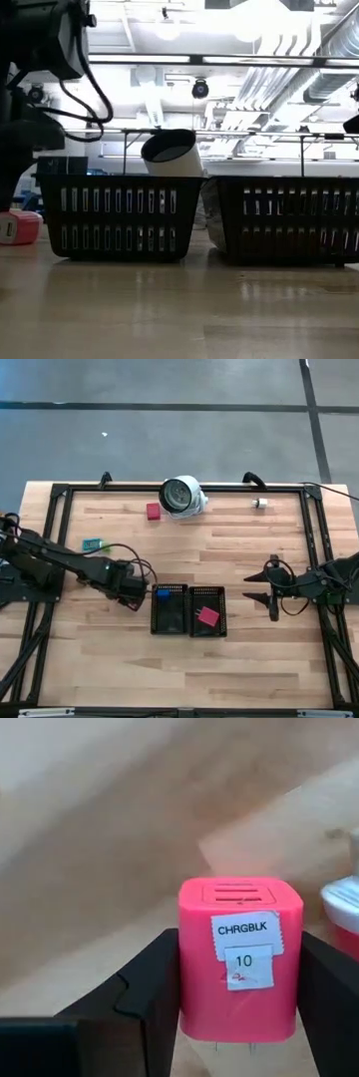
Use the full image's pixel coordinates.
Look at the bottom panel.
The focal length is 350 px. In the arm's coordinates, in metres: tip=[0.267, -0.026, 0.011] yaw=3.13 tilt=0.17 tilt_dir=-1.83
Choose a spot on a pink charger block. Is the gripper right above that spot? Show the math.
Pink charger block: at (240, 972)
Going straight down, the gripper lands at: (232, 947)
Gap right in the image: about -0.001 m
Gap up in the image: about 0.001 m
Image right, in the arm's axes = (cos(yaw), sin(yaw)) = (cos(3.13), sin(3.13)) = (-1.000, 0.012)
Image up, in the arm's axes = (-sin(yaw), cos(yaw)) = (-0.012, -1.000)
Move = gap right * image right + gap up * image up = -0.001 * (-1.000, 0.012) + 0.001 * (-0.012, -1.000) = (0.001, -0.001) m
Goal = tip + move = (0.267, -0.026) + (0.001, -0.001) = (0.268, -0.027) m
Distance to move = sqrt(0.001^2 + (-0.001)^2) = 0.001 m
Lined up (within 0.02 m)? 0.001 < 0.02, so yes
